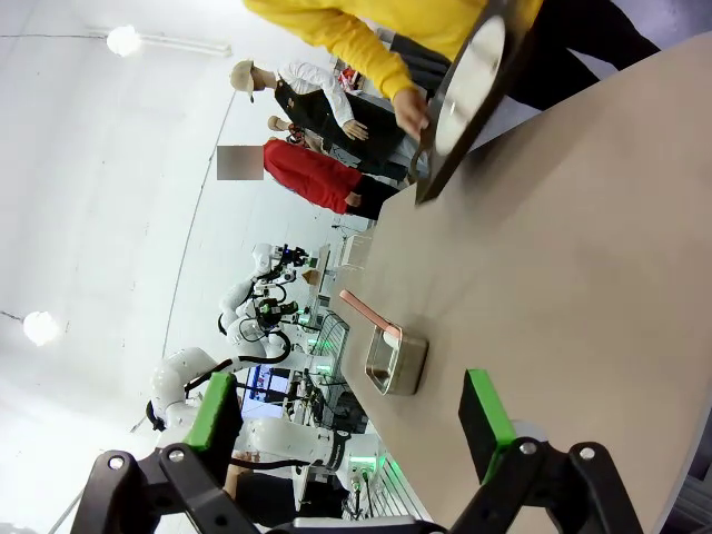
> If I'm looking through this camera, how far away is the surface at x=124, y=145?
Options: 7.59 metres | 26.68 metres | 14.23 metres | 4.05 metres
4.05 metres
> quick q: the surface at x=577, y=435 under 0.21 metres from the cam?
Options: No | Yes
No
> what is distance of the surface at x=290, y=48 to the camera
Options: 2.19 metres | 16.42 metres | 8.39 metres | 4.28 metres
4.28 metres
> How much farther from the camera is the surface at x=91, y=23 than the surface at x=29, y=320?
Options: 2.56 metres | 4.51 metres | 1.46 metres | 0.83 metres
0.83 metres
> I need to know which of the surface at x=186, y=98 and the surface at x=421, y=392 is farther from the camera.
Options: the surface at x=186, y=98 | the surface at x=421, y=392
the surface at x=186, y=98
